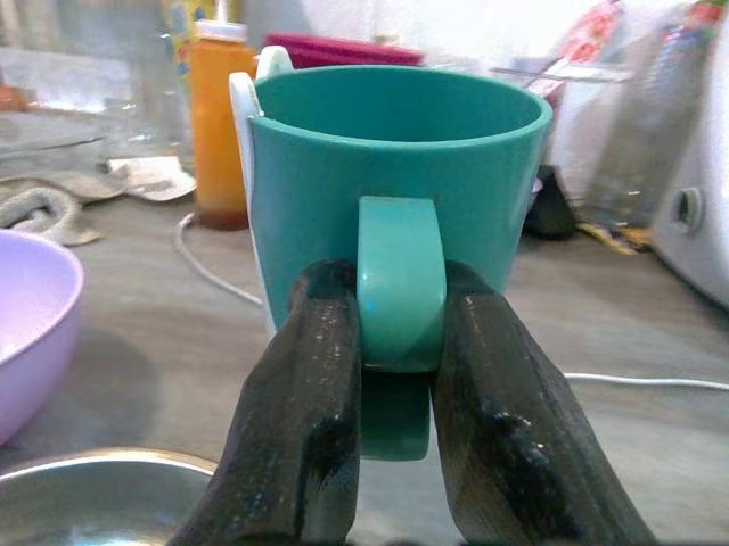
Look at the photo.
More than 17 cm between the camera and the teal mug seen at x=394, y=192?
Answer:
No.
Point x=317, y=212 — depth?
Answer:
9.8 cm.
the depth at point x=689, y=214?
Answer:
40.2 cm.
